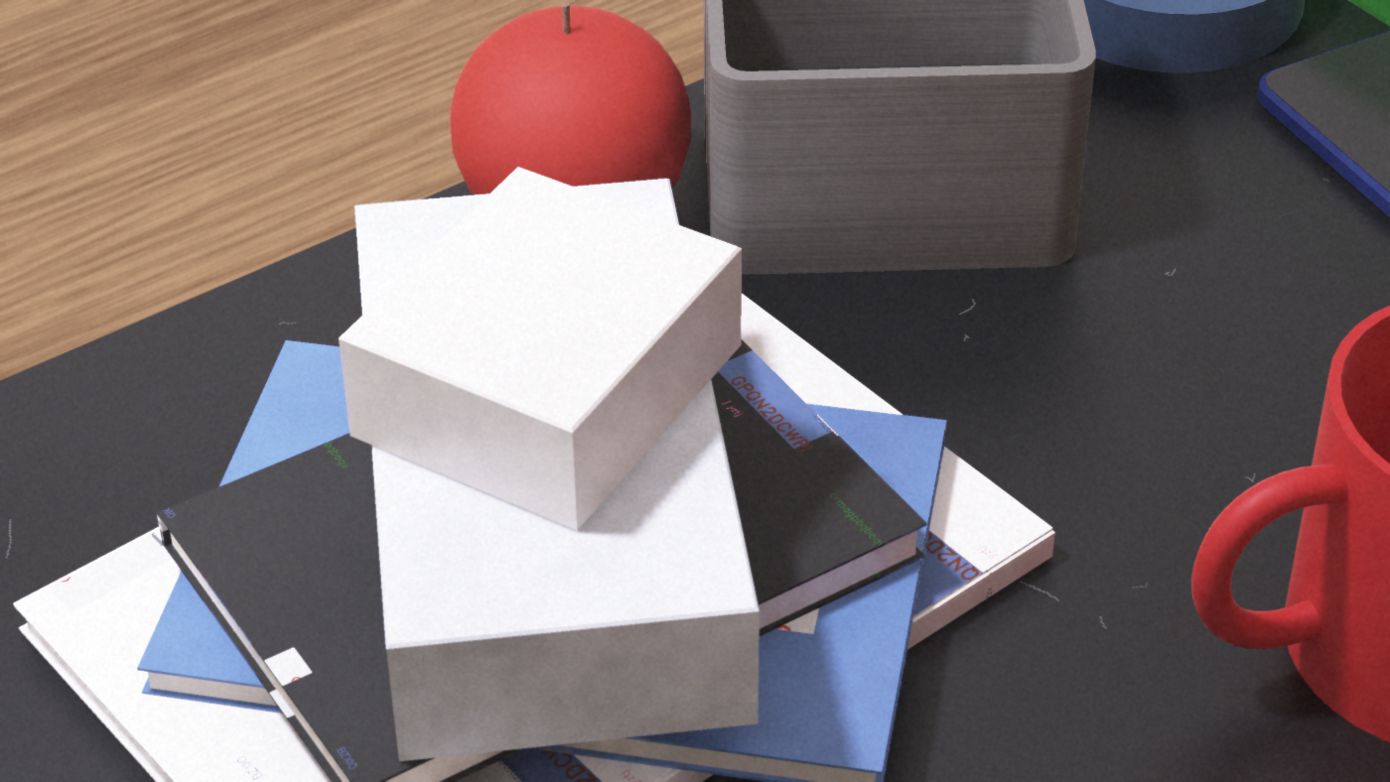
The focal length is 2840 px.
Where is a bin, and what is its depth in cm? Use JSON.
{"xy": [896, 132], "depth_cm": 85.4}
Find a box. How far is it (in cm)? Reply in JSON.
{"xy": [543, 345], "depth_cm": 69.5}
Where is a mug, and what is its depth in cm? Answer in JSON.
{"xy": [1331, 544], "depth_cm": 72.5}
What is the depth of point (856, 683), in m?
0.731
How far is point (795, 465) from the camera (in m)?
0.773
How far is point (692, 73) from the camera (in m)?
2.528
